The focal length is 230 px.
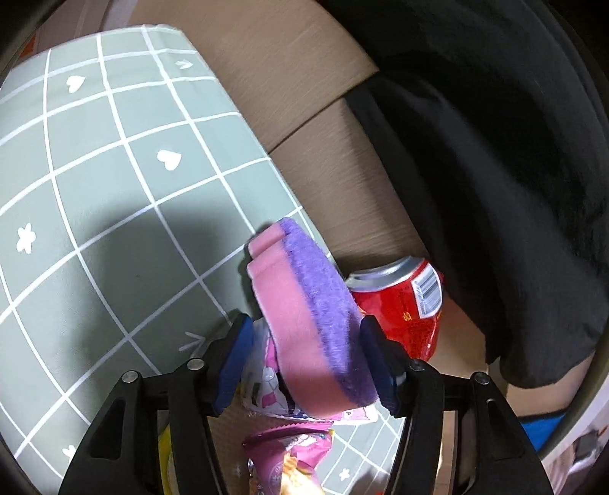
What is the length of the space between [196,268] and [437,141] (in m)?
0.146

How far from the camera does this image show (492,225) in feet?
0.327

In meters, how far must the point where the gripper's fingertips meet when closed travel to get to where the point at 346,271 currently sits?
0.085

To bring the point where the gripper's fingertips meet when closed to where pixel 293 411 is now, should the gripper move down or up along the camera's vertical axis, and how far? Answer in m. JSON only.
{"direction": "down", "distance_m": 0.035}

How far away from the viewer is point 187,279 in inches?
4.23

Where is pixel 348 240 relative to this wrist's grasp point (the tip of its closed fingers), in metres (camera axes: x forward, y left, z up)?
(0.057, -0.036, 0.048)

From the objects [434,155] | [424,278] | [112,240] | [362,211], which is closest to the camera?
[112,240]

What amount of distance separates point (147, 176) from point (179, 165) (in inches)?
0.85

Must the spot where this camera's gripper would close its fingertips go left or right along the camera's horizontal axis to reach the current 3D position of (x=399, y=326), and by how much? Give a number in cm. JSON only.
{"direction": "right", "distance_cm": 6.4}

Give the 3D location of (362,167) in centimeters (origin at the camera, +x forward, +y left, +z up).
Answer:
(15.1, -4.0, 6.3)

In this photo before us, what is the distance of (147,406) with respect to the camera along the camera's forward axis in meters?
0.055

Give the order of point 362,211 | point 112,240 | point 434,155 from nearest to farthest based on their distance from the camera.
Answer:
point 112,240 → point 434,155 → point 362,211

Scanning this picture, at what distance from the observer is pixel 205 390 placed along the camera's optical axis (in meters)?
0.063

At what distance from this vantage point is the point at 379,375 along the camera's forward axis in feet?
0.257

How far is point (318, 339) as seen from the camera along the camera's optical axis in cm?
9.3

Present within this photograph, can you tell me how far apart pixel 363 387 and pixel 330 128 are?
0.159 metres

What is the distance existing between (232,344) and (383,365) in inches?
2.28

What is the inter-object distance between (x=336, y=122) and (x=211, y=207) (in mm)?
102

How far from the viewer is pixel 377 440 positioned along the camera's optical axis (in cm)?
18.3

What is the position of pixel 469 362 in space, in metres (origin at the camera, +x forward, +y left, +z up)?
(0.176, -0.167, -0.106)

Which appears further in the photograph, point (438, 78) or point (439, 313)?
point (439, 313)

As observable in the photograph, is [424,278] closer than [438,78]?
No

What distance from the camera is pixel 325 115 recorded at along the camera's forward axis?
0.144m

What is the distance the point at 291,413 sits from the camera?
88 mm

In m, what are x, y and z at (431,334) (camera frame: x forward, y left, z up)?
(0.147, -0.093, -0.056)
